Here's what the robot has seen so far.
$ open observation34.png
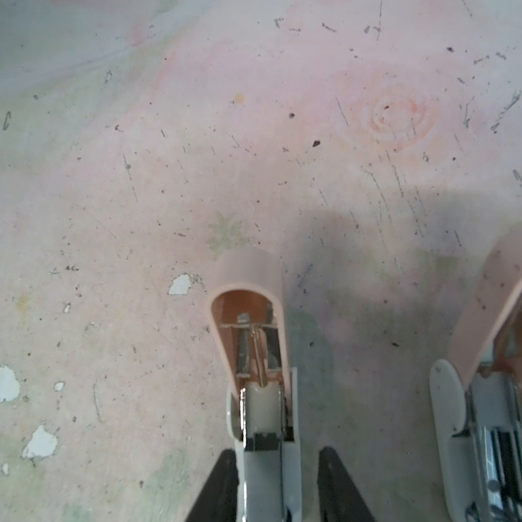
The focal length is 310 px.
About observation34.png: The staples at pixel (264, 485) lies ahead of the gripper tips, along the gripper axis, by 0.5 inches.
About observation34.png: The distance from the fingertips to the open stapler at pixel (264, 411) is 1.0 inches.
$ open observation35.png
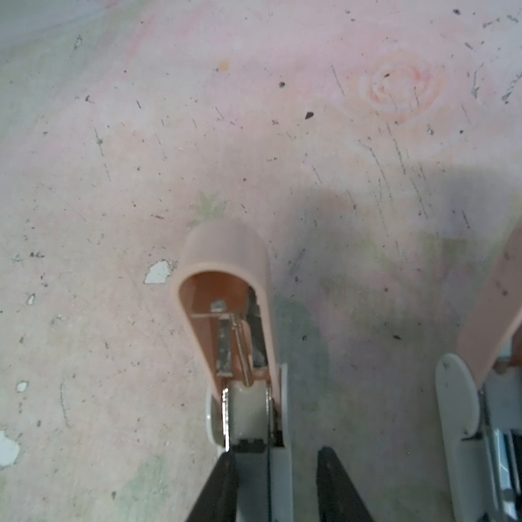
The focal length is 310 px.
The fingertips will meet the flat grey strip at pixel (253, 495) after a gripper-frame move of 0.2 inches to the left, 0.5 inches down and 0.0 inches back.
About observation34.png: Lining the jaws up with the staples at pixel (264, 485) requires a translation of 0.1 inches to the left and 1.1 inches down.
